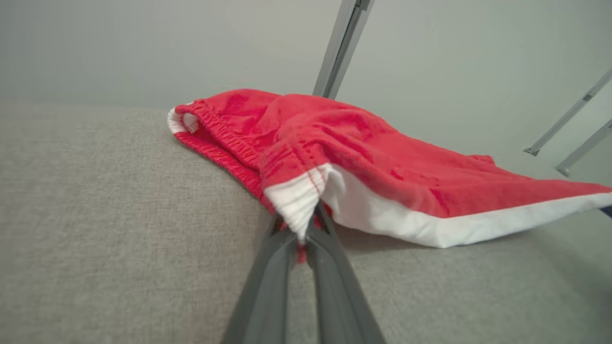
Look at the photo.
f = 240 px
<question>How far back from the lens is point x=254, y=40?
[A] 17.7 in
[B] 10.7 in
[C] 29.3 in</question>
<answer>A</answer>
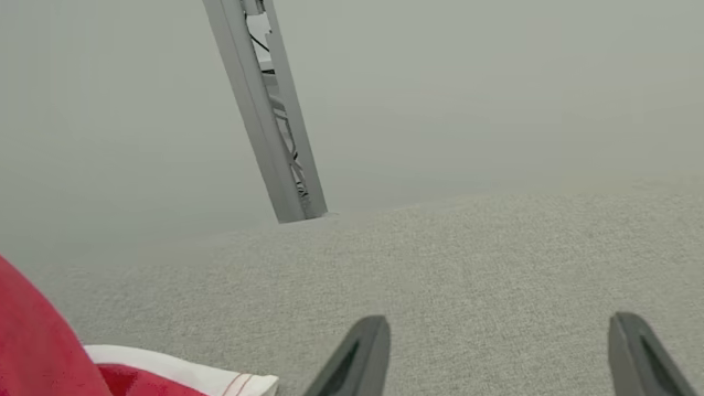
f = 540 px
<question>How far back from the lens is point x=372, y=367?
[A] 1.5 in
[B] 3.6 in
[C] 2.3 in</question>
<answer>B</answer>
